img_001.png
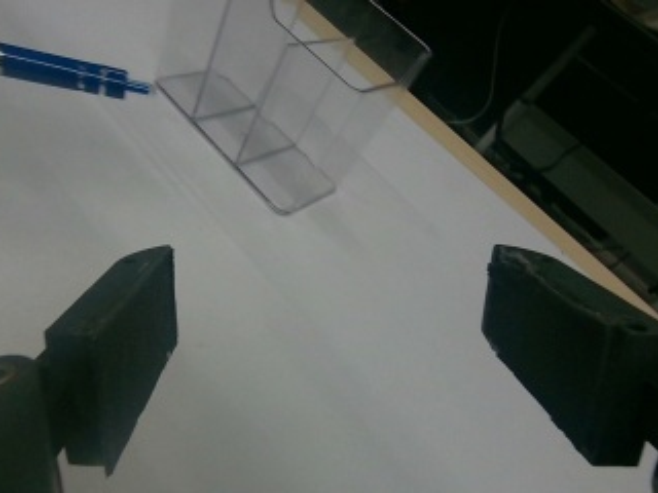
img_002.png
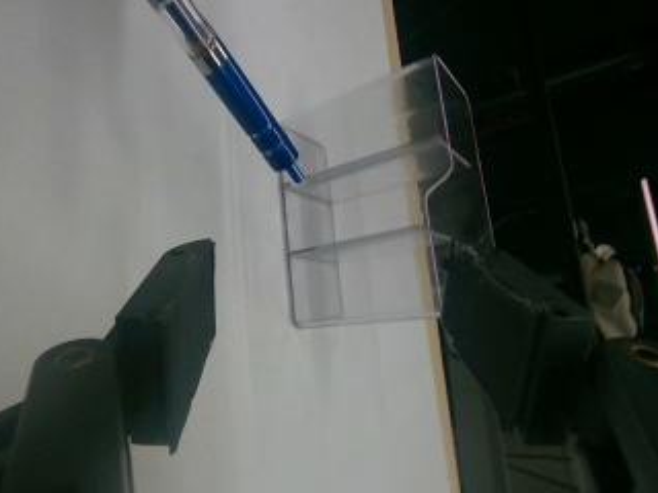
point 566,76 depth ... 1.735 meters.
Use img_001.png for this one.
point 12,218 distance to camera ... 0.175 meters.
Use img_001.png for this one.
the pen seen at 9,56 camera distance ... 0.149 meters.
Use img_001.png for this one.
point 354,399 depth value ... 0.203 meters.
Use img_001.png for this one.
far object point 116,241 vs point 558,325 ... Point 116,241.
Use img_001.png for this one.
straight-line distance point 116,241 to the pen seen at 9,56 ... 0.081 meters.
